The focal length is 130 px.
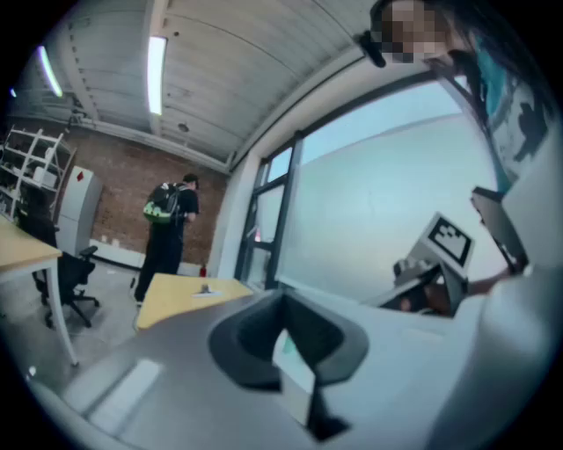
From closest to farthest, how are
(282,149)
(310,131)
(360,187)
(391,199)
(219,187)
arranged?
(391,199)
(360,187)
(310,131)
(282,149)
(219,187)

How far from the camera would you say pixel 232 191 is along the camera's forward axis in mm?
2338

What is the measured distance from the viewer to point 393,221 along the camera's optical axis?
25.31 inches

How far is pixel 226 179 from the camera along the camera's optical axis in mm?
3022

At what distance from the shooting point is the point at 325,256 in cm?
96.8

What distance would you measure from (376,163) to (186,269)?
11.212 feet

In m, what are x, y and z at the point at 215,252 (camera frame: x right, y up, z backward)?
(-1.270, -0.517, -2.307)

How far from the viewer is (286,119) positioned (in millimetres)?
1450

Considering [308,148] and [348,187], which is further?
[308,148]

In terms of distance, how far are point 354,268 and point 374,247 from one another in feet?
0.60

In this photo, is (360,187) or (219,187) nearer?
(360,187)

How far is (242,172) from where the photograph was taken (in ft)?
7.00

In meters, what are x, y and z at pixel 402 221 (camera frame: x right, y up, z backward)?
(0.680, 0.019, -0.602)

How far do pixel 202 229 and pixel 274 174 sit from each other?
1.97 meters

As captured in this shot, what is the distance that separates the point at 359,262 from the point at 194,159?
3343 millimetres

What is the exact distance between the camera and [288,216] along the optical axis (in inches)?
53.93

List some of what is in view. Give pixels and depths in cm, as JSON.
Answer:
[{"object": "clip", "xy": [206, 290], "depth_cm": 63.1}]

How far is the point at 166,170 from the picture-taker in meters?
2.14
